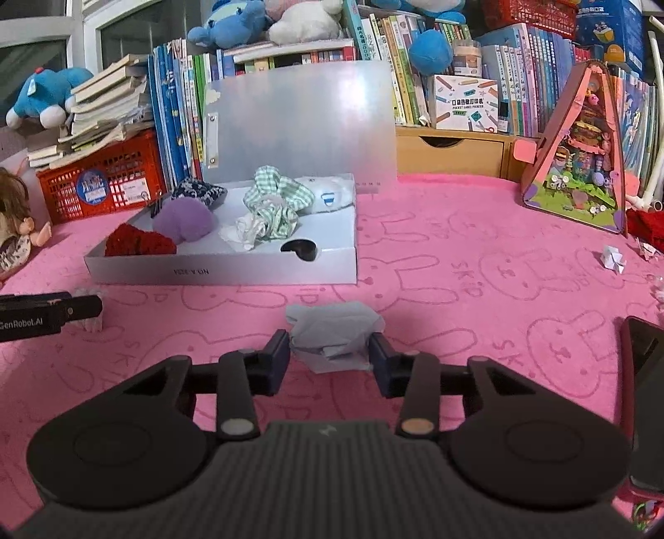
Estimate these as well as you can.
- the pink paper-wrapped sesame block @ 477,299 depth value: No pink paper-wrapped sesame block in view
- pale grey crumpled paper visible: Yes
